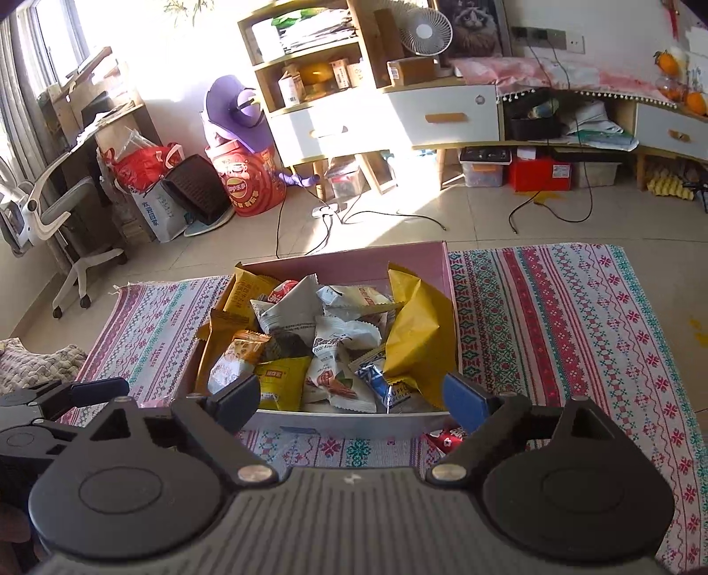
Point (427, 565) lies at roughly 34 mm from the camera.
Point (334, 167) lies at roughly 1189 mm from the camera.
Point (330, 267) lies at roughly 379 mm from the camera.
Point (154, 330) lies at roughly 420 mm from the camera.
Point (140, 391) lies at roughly 342 mm from the camera.
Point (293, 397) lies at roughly 271 mm from the camera.
